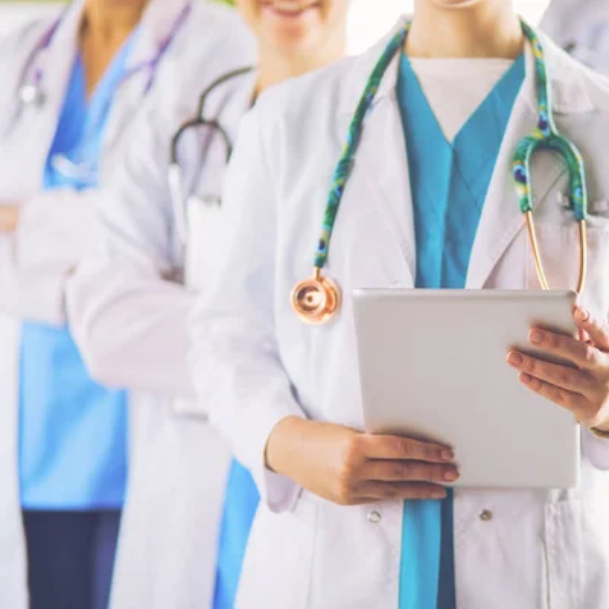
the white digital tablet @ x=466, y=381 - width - 0.15 meters
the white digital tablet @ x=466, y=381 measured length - 0.23 meters
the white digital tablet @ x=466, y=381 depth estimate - 1.31 meters
